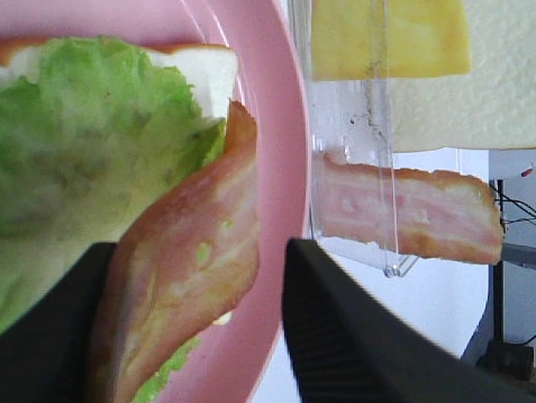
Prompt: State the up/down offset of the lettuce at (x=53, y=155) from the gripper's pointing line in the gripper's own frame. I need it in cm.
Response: Up by 1.5 cm.

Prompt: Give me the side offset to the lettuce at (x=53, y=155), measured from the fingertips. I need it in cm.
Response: Left by 3.8 cm.

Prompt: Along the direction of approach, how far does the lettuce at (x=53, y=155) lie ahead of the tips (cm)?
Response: Roughly 3.3 cm.

